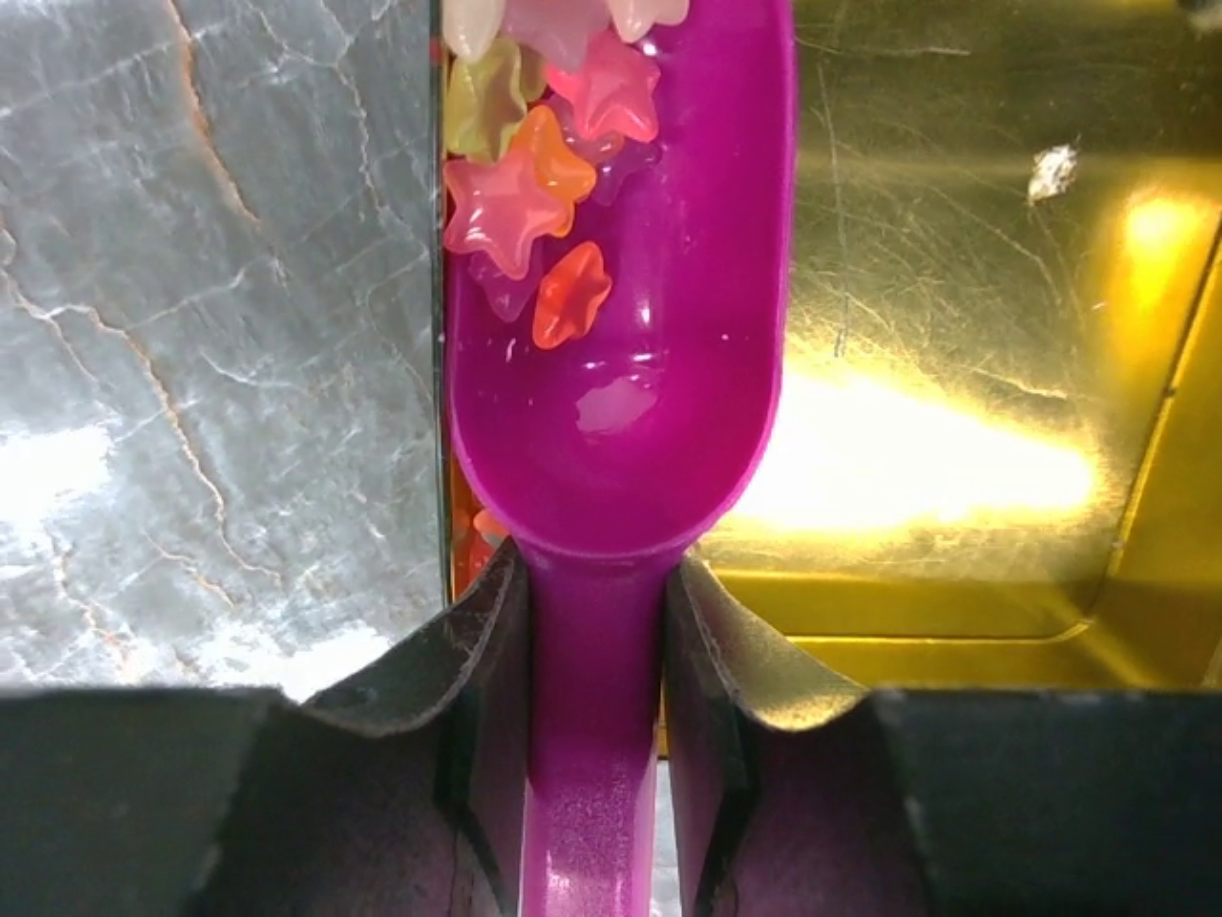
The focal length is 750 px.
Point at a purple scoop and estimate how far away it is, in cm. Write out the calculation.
Location: (608, 444)
Endpoints: (455, 445), (752, 464)
Apparent size = √((752 - 455)² + (464 - 445)²) = 298 px
True size ≈ 4.8 cm
Depth = focal length × true size / apparent size = 750 × 4.8 / 298 = 12.1 cm
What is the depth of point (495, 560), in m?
0.131
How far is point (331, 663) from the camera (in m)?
0.188
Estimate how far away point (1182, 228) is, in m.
0.190
